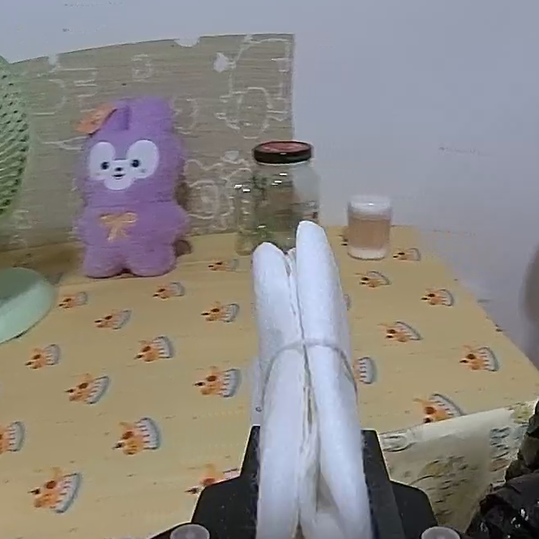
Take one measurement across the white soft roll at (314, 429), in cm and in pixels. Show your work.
Real span ≈ 1.7 cm
Edges: (261, 430), (359, 429)
Apparent span = sqrt((359 - 261)^2 + (430 - 429)^2) = 98 px
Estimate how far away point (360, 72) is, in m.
0.632
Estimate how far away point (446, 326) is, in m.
0.492
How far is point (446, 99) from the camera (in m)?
0.672
